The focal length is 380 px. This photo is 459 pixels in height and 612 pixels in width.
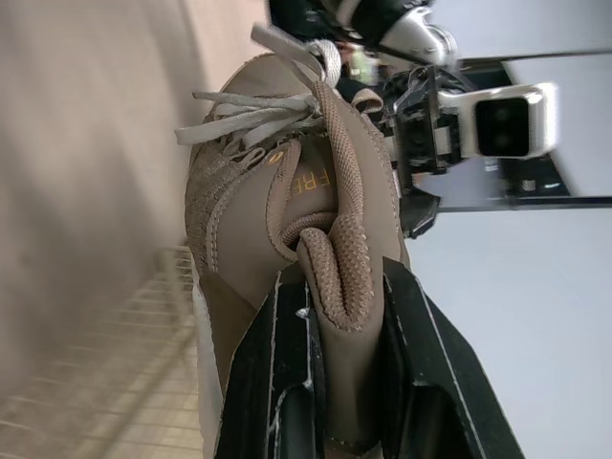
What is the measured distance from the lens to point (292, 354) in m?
0.06

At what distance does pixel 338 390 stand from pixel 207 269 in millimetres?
56

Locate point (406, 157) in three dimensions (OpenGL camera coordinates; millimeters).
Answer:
(78, 58, -282)

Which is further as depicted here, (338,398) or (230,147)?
(230,147)

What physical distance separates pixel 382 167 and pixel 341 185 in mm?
16

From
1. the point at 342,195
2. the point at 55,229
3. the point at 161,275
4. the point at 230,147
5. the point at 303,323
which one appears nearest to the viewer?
the point at 303,323

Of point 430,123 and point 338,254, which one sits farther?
point 430,123

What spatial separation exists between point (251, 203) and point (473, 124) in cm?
22.1

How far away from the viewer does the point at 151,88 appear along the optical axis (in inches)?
13.35

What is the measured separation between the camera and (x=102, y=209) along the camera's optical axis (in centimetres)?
28.2

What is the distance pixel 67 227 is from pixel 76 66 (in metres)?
0.11

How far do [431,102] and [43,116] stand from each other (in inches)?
10.22

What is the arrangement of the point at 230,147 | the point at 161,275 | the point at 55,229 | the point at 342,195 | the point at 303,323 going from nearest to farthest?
the point at 303,323 < the point at 342,195 < the point at 230,147 < the point at 55,229 < the point at 161,275

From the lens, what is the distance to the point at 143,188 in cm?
32.7

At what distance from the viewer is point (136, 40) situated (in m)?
0.32

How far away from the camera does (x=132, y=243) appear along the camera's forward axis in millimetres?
311

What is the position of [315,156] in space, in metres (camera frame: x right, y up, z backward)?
(0.003, 0.023, -0.113)

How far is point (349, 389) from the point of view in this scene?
6.6cm

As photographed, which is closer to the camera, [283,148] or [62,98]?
[283,148]

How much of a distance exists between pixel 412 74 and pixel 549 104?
9.4cm

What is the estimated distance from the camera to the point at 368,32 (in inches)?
13.93

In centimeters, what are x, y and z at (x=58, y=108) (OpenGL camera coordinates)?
(-16.5, 8.3, -24.7)

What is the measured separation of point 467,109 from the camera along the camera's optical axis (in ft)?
0.87
